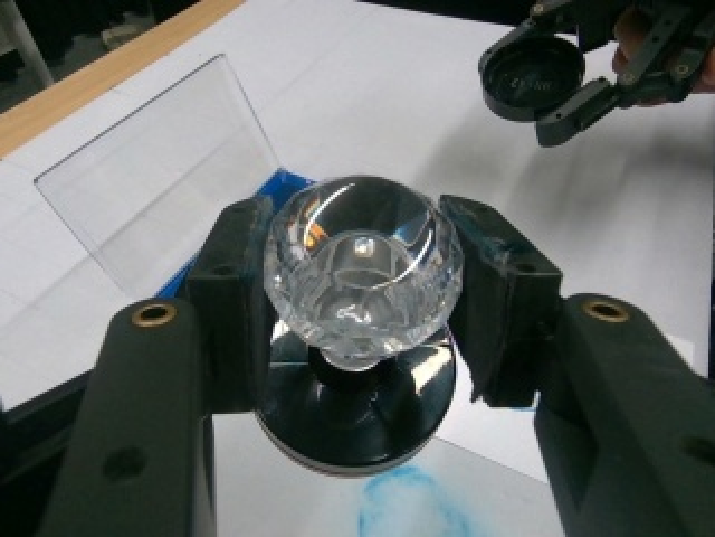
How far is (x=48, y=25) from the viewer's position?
5.794ft

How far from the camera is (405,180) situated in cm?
35.3

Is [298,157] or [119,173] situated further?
[298,157]

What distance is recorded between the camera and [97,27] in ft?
6.515

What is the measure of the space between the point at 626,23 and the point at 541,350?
0.939 ft

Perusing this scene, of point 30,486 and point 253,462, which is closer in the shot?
point 30,486

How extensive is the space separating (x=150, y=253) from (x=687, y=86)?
29.0 centimetres

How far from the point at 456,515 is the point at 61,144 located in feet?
1.284

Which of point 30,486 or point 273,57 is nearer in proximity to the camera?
point 30,486

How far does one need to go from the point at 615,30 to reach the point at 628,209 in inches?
4.46

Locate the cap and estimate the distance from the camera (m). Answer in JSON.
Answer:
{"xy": [530, 74], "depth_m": 0.275}

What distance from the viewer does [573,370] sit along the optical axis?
0.239 feet

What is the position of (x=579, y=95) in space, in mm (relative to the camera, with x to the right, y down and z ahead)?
(115, -90, 258)

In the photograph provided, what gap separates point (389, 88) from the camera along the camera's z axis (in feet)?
1.444

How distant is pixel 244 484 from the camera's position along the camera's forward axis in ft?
0.692

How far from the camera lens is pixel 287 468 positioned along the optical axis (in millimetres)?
216

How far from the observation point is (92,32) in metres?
1.968

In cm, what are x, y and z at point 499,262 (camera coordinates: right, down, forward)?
(2.5, -0.1, 8.6)
